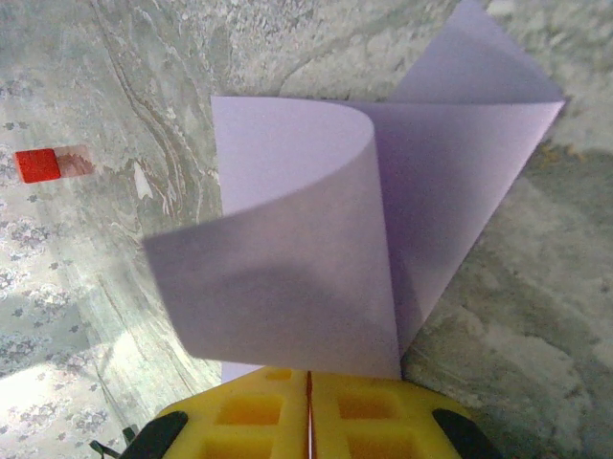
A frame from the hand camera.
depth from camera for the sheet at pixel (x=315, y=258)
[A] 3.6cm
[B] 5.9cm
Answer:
[B]
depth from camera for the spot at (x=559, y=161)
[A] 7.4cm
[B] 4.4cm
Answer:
[B]
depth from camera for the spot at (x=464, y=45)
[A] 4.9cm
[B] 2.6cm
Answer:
[A]
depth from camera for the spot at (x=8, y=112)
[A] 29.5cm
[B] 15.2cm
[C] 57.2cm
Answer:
[C]
